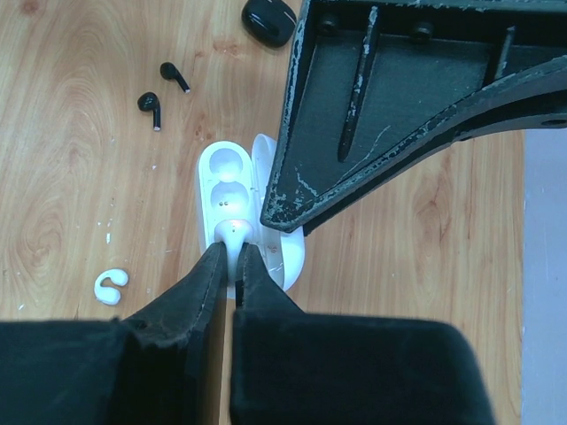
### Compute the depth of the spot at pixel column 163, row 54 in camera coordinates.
33.1 centimeters.

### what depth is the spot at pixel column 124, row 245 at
About 29.9 centimeters from the camera.

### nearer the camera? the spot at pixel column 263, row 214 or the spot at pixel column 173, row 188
The spot at pixel column 263, row 214 is the nearer one.

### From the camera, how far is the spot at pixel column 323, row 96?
About 13.3 centimeters.

